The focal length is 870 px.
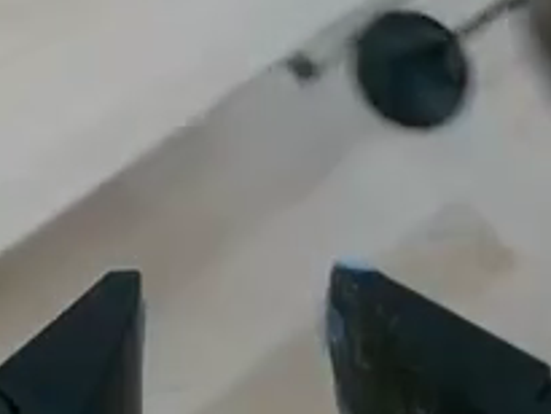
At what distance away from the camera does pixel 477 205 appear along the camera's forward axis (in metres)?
0.490

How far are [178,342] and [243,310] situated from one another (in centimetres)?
3.6

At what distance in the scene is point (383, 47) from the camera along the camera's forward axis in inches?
18.99

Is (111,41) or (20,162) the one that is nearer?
(20,162)

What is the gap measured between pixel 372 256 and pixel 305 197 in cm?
4.5

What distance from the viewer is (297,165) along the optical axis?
1.485 ft

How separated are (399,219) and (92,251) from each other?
0.164 meters

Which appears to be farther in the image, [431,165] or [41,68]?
[431,165]

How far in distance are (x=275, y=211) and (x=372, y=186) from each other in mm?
58

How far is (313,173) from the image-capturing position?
1.492 feet

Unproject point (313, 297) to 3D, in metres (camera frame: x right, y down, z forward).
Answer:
(0.017, 0.043, 0.437)

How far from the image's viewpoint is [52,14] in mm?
262

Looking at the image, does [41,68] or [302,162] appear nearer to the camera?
[41,68]

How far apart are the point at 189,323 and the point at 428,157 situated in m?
0.166

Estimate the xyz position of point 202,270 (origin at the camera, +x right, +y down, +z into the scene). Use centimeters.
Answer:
(-3.6, 3.0, 41.8)

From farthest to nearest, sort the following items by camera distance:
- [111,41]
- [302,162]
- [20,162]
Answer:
[302,162] > [111,41] > [20,162]

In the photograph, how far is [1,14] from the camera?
0.255 m

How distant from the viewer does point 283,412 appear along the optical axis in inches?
16.37

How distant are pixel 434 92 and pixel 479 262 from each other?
9.3 centimetres

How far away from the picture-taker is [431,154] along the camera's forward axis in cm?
48.7

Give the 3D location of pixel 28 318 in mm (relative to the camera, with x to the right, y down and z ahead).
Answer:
(-110, 50, 379)

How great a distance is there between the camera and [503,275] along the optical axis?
48.4 centimetres

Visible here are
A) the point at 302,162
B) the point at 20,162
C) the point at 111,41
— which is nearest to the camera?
the point at 20,162
